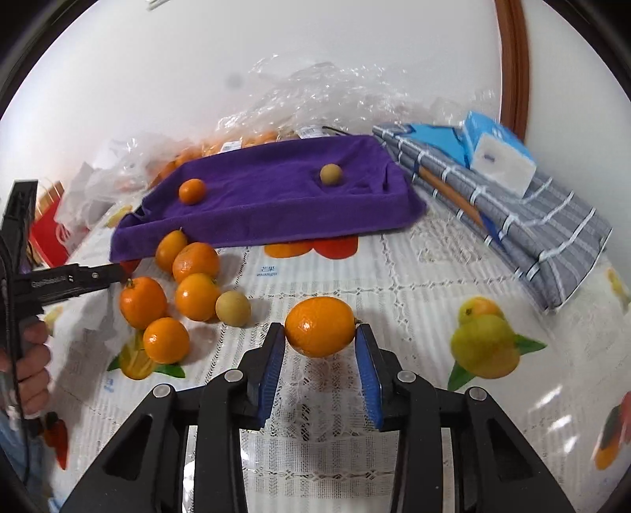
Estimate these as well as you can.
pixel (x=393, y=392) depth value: 6.9 cm
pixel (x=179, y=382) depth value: 12.7 cm
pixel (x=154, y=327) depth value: 12.8 cm
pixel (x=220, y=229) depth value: 21.0 cm
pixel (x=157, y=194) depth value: 29.3 cm
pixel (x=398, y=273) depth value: 17.8 cm
